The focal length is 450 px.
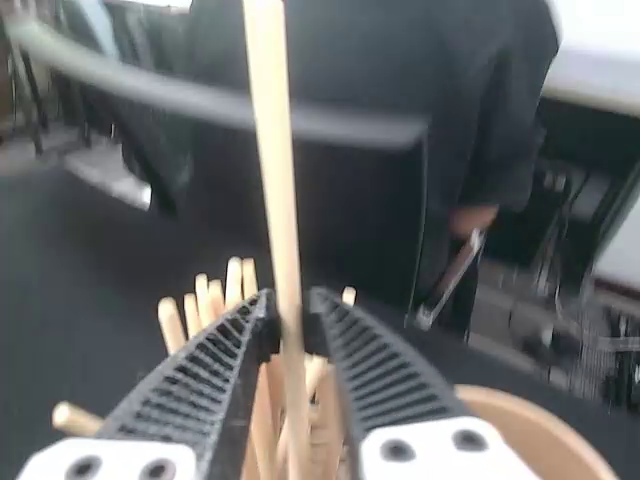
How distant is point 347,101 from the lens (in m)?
0.419

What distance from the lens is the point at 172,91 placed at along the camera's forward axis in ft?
1.296

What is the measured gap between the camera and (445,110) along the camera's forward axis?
0.416 m

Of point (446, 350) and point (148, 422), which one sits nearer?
point (148, 422)

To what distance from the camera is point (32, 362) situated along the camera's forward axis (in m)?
0.343

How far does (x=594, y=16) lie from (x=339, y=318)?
1.246 m

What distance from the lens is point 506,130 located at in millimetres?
446

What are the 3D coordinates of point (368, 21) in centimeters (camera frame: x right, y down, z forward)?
(3.4, -19.0, 39.3)

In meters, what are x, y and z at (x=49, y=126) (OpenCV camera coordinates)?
(-1.286, -0.523, 2.076)

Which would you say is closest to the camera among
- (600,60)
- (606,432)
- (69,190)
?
(606,432)

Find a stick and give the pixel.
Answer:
(271, 151)

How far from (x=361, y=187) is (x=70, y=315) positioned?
270mm

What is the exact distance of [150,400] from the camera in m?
0.088

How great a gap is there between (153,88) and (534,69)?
1.133 feet

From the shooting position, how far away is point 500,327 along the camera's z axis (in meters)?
1.311

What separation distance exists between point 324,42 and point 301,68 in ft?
0.101

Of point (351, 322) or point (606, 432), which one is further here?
point (606, 432)

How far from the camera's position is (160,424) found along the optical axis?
84mm
